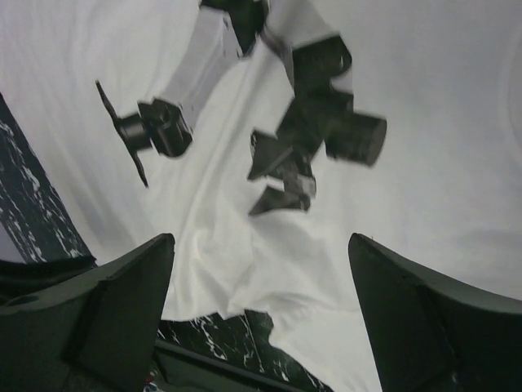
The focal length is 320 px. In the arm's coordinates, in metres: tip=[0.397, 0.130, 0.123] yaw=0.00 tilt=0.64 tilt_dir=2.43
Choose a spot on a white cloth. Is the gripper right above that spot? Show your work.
White cloth: pixel (439, 198)
Spot straight below the gripper: (337, 163)
Offset right in the image ≈ 0.072 m
Offset up in the image ≈ -0.013 m
Image right, in the arm's axes = (cos(yaw), sin(yaw)) = (cos(0.00), sin(0.00)) = (1.000, 0.000)
Image up, in the arm's axes = (-sin(yaw), cos(yaw)) = (0.000, 1.000)
Move = offset right × image right + offset up × image up = 0.072 × (1.000, 0.000) + (-0.013) × (0.000, 1.000) = (0.072, -0.013) m
New position = tip + move = (0.397, 0.130) + (0.072, -0.013) = (0.469, 0.117) m
Distance to move = √(0.072² + (-0.013)²) = 0.073 m
Lined up (within 0.02 m)? 0.073 ≥ 0.02, so no
